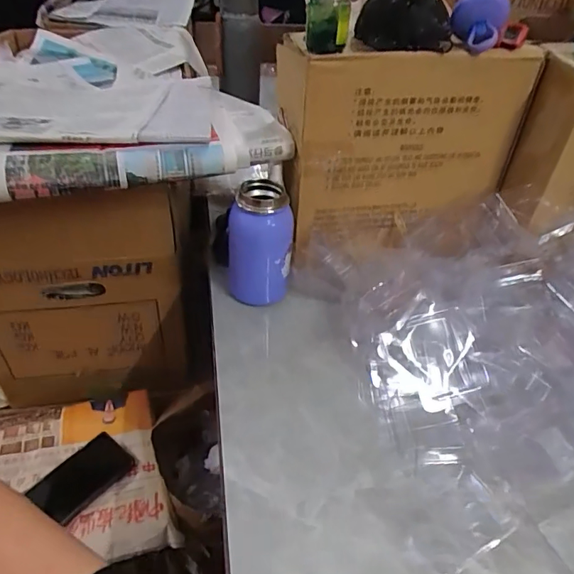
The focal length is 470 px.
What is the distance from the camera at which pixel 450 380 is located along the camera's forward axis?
18.35 inches

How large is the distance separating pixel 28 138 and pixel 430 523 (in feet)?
1.78

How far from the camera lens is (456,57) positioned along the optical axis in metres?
0.51

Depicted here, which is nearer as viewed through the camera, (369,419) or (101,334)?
(369,419)

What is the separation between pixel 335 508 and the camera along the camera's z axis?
395 mm

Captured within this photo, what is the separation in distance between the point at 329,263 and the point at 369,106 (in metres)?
0.19

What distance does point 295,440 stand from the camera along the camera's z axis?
1.470ft

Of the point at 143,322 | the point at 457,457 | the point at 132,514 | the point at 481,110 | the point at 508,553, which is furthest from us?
the point at 143,322

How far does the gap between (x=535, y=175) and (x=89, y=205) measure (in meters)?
0.57

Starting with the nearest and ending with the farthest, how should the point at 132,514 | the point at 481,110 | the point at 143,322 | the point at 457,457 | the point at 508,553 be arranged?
the point at 508,553, the point at 457,457, the point at 481,110, the point at 132,514, the point at 143,322

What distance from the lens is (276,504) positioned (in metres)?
0.40

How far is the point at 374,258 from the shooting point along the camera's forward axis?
1.901ft

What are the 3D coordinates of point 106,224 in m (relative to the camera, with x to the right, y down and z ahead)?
(-0.245, -0.084, 0.634)

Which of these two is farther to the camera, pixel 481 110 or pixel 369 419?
pixel 481 110

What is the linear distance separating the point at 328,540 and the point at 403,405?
0.500ft

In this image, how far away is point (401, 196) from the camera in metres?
0.61

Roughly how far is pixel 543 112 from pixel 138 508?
0.74 m

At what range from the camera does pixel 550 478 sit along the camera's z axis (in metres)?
0.41

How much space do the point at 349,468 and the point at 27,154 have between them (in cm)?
44.8

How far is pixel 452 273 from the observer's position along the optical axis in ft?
1.86

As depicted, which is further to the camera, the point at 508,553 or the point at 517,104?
the point at 517,104

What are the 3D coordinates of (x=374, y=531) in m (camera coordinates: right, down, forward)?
(0.072, 0.200, 0.381)

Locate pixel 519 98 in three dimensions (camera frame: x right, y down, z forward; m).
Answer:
(0.277, -0.224, 0.558)
